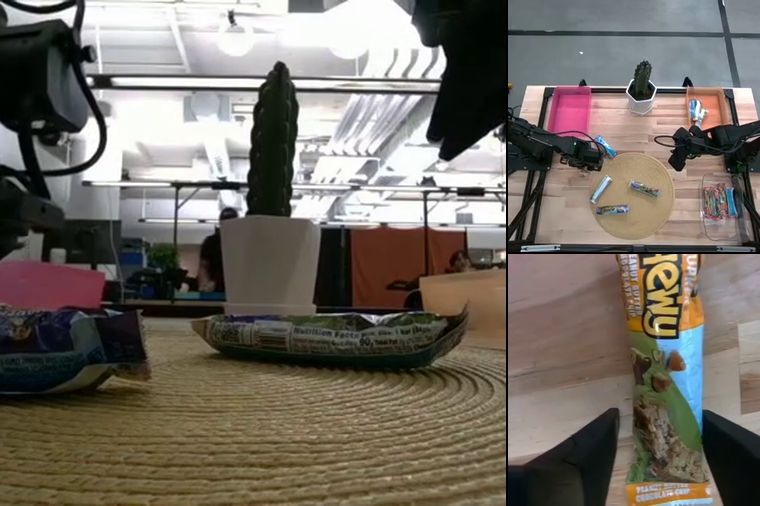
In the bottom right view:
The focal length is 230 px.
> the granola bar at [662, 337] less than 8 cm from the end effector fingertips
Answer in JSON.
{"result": true}
